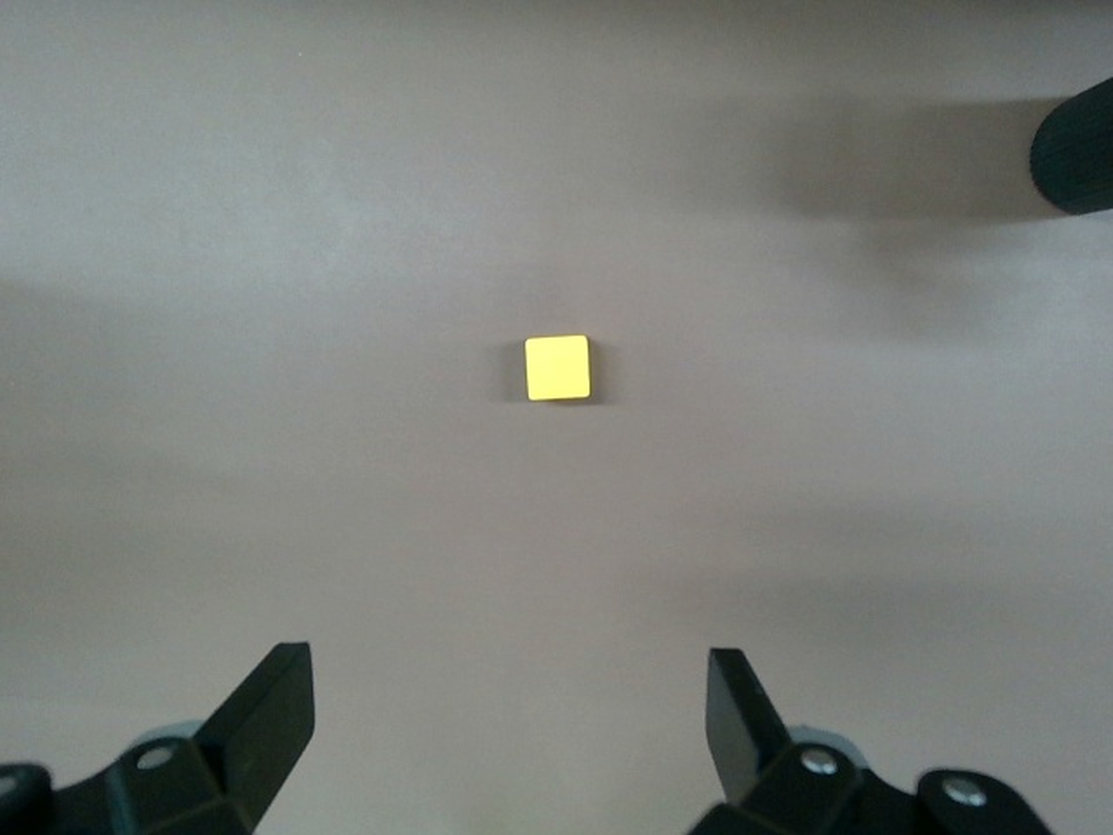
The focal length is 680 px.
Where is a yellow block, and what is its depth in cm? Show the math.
Position in the image: (559, 369)
Endpoints: (556, 336), (559, 398)
Size in pixels = √((559 - 556)² + (398 - 336)²) = 62 px
True size ≈ 5.1 cm
Depth = focal length × true size / size in pixels = 680 × 5.1 / 62 = 55.9 cm
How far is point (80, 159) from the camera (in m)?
0.584
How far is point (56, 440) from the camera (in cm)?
61.9
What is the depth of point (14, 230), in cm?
59.4
